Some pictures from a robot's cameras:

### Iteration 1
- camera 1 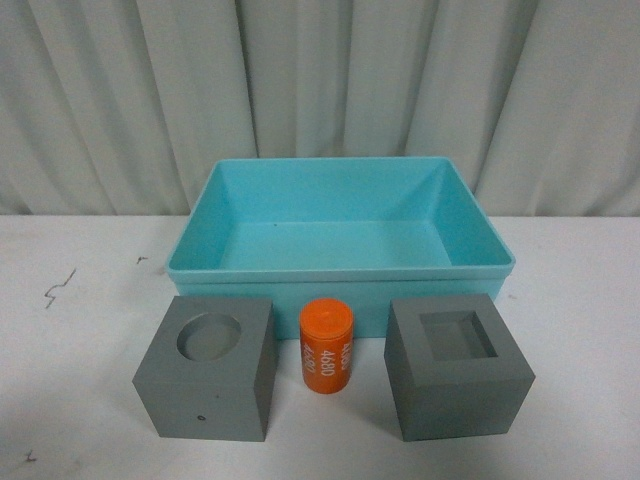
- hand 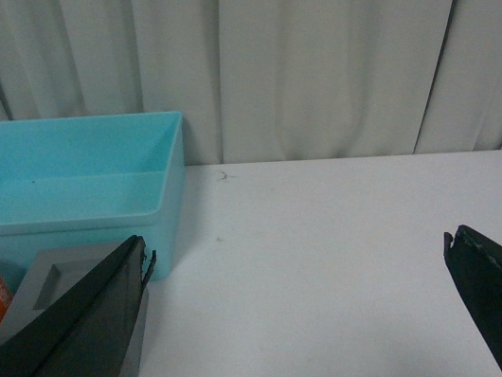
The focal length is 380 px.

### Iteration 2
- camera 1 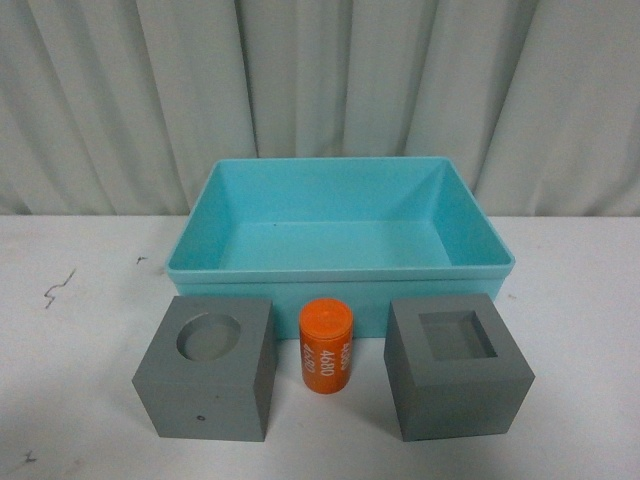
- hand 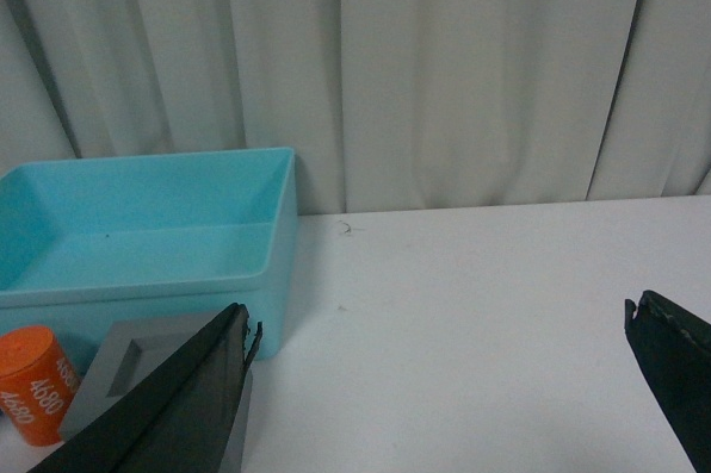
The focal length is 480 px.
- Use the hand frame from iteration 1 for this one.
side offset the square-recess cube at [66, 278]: 17.7 cm left
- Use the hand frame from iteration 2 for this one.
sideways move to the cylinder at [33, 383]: 25.2 cm left
